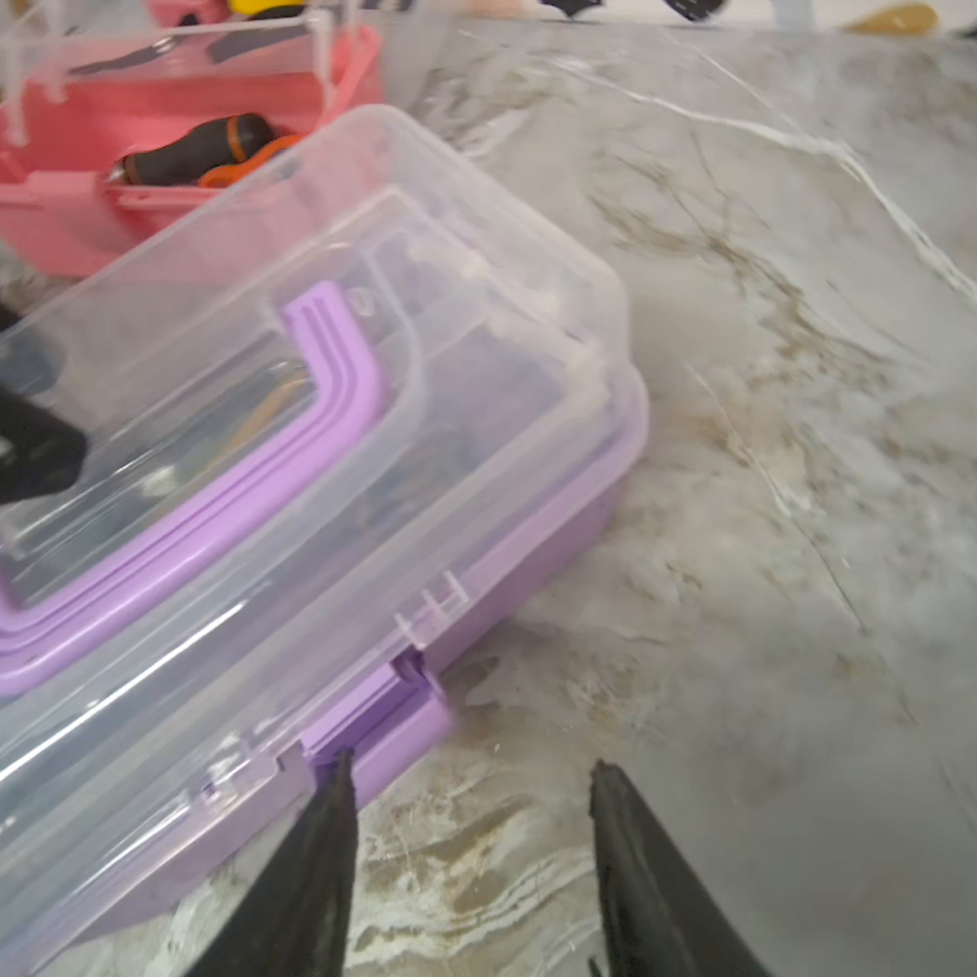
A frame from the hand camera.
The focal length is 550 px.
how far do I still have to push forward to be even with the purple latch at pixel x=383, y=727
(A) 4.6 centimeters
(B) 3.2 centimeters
(A)
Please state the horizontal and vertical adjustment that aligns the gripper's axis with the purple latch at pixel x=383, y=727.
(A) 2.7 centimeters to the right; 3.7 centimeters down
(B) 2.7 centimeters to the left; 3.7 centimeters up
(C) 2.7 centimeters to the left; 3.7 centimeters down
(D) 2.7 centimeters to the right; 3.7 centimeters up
(C)
